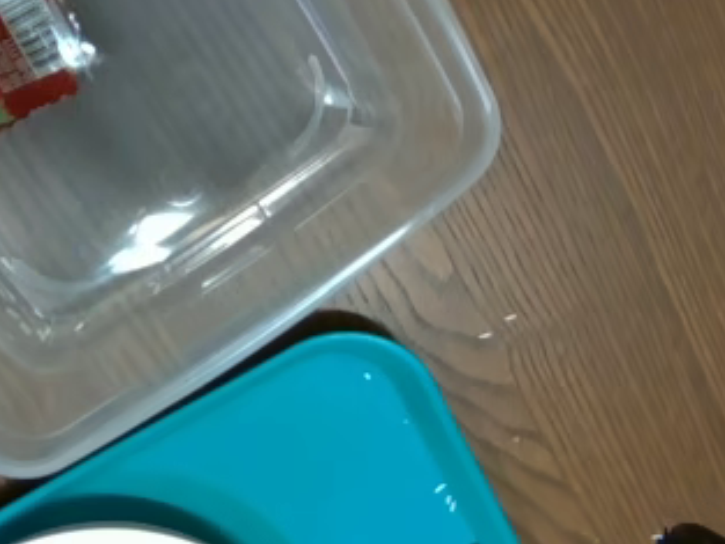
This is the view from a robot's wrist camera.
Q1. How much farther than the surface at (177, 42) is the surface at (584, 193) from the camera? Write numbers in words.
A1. Seventy millimetres.

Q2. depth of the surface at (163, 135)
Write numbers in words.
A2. Two hundred ninety-eight millimetres.

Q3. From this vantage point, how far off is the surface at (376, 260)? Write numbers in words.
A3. Three hundred thirty-eight millimetres.

